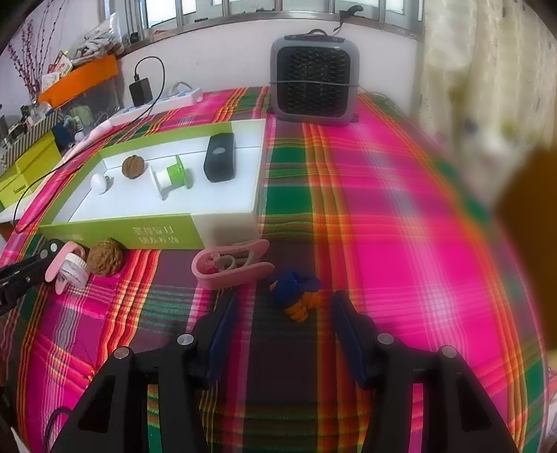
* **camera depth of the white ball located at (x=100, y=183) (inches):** 7.9
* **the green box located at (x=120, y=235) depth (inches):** 5.5
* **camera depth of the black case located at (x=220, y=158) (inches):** 7.6
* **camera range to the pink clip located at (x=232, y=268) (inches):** 5.1
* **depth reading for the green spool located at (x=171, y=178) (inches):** 7.2
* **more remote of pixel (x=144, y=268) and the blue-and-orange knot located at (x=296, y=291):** pixel (x=144, y=268)
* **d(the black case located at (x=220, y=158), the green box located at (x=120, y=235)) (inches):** 4.3
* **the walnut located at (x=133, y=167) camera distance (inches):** 8.4
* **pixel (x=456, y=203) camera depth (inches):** 7.2
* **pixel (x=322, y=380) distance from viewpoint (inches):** 3.7
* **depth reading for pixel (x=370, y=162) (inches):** 8.9
